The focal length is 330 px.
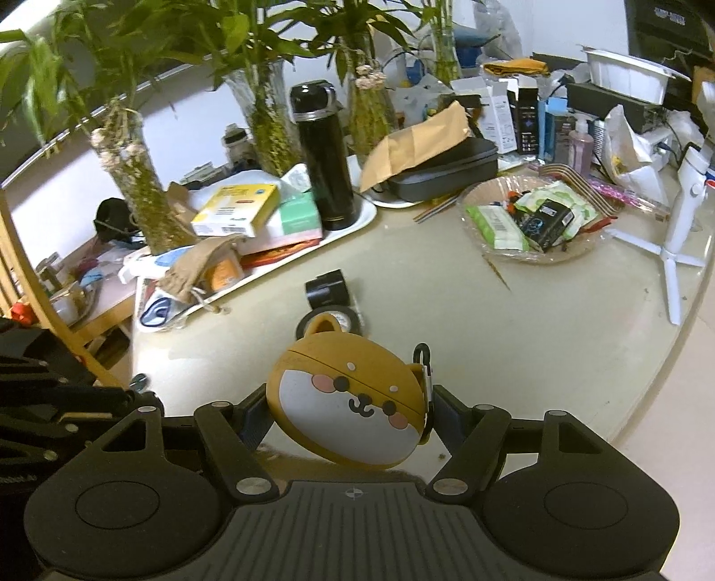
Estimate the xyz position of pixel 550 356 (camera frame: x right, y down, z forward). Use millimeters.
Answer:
(204, 48, 302)

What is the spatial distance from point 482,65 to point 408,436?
95.5 cm

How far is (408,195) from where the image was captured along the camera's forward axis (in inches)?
20.22

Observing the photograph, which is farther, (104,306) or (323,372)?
(104,306)

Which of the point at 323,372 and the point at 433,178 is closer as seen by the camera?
the point at 323,372

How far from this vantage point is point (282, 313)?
42.3 cm

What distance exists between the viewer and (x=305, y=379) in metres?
0.110

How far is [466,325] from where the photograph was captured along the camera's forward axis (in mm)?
355

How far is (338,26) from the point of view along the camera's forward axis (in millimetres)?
452

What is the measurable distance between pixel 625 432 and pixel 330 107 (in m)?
0.524

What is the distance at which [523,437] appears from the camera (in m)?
0.080

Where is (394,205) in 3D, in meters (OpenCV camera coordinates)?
(0.067, -0.173, 0.532)

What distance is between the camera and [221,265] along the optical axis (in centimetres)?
43.5

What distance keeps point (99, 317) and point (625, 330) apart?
3.415 feet

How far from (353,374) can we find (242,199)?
43.9cm

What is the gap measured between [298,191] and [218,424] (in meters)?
0.498

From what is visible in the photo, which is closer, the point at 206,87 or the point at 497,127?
the point at 497,127

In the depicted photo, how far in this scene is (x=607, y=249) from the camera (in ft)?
1.275

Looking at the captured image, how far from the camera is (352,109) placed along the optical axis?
612 mm

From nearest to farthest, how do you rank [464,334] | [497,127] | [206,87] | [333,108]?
[464,334] < [333,108] < [497,127] < [206,87]

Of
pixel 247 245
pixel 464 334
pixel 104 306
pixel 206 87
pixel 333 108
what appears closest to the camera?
pixel 464 334

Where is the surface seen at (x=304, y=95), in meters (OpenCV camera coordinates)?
(-0.068, -0.292, 0.385)

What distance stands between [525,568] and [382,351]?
0.310ft
